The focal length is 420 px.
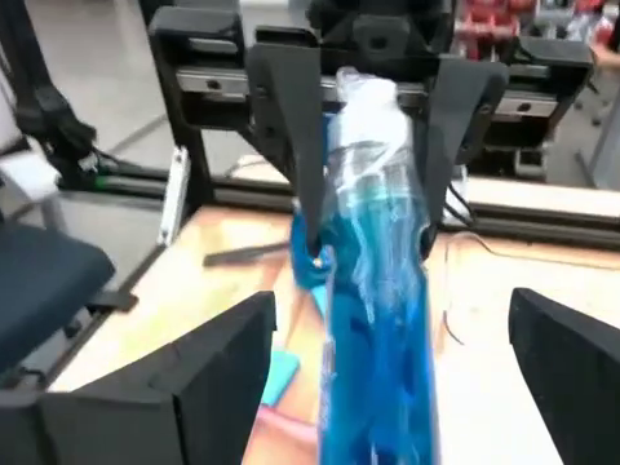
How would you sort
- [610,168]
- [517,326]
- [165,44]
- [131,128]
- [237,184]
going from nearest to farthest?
1. [517,326]
2. [165,44]
3. [237,184]
4. [610,168]
5. [131,128]

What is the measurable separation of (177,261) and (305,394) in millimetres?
290

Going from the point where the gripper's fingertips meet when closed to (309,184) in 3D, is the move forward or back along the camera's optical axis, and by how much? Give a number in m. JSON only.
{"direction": "forward", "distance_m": 0.040}

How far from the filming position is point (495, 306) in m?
0.512

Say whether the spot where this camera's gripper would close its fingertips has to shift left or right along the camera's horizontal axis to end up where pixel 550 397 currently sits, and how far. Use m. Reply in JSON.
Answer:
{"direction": "right", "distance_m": 0.030}

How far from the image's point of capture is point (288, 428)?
395 mm

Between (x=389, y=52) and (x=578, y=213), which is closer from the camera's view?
(x=389, y=52)

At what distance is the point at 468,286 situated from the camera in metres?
0.544

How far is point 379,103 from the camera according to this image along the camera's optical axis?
144 mm

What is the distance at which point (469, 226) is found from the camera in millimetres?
626

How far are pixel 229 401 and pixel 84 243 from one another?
1.211 meters

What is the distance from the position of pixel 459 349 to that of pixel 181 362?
1.492 feet

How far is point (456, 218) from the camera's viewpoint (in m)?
0.633

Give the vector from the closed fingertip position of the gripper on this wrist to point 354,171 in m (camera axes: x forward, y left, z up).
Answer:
(0.026, 0.006, 0.039)

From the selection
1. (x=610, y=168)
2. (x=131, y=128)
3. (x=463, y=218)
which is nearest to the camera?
(x=463, y=218)

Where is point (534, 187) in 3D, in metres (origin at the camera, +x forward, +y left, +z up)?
(0.712, -0.402, 0.080)

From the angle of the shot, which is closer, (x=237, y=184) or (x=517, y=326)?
(x=517, y=326)

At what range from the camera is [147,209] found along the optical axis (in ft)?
2.462

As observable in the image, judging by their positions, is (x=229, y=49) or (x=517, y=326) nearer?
(x=517, y=326)

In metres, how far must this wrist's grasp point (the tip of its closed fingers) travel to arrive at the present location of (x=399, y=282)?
0.009

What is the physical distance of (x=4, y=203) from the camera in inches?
51.22

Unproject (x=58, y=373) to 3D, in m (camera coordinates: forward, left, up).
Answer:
(0.475, 0.272, -0.154)

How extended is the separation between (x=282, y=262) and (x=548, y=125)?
452mm

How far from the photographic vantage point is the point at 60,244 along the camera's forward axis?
3.755ft

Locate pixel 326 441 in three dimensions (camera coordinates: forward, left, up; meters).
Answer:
(0.114, -0.005, -0.058)

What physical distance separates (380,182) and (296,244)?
40.4 centimetres

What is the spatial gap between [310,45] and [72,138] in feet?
2.262
